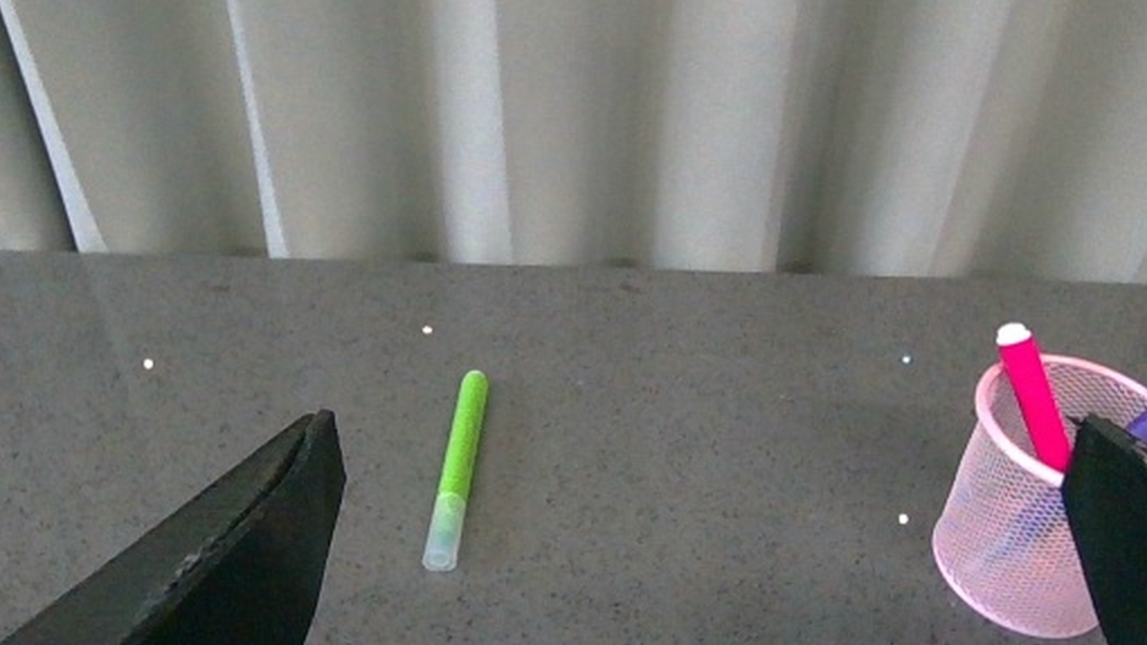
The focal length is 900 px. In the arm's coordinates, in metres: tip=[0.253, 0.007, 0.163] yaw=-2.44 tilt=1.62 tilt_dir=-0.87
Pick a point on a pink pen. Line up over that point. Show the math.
Pink pen: pixel (1022, 360)
Spot straight below the gripper: below the image
Offset right in the image ~ 0.157 m
Offset up in the image ~ 0.215 m
Image right, in the arm's axes = (cos(yaw), sin(yaw)) = (cos(-2.44), sin(-2.44)) = (-0.764, -0.645)
Image up, in the arm's axes = (-sin(yaw), cos(yaw)) = (0.645, -0.764)
Move = offset right * image right + offset up * image up = 0.157 * (-0.764, -0.645) + 0.215 * (0.645, -0.764) = (0.019, -0.266) m
Target = tip + move = (0.253, 0.007) + (0.019, -0.266) = (0.272, -0.259) m
Length of the move = sqrt(0.019**2 + (-0.266)**2) = 0.267 m
Lined up already (within 0.02 m)? 0.267 >= 0.02, so no
